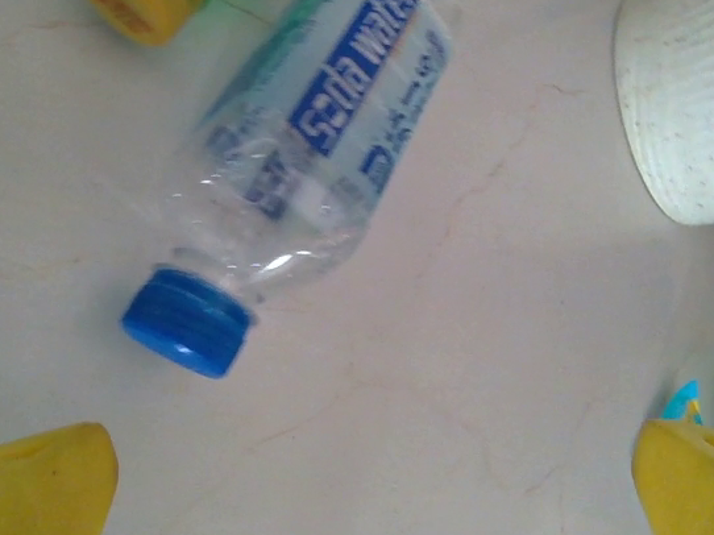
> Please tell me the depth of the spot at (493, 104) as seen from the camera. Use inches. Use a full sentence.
From the look of it, the spot at (493, 104) is 11.6in from the camera.
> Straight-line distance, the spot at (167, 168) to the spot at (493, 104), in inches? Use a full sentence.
The distance separating the spot at (167, 168) and the spot at (493, 104) is roughly 7.7in.
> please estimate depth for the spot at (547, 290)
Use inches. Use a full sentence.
In camera coordinates, the spot at (547, 290) has a depth of 12.2in.
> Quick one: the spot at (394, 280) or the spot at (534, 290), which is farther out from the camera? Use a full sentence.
As for the spot at (534, 290) and the spot at (394, 280), the farther away is the spot at (534, 290).
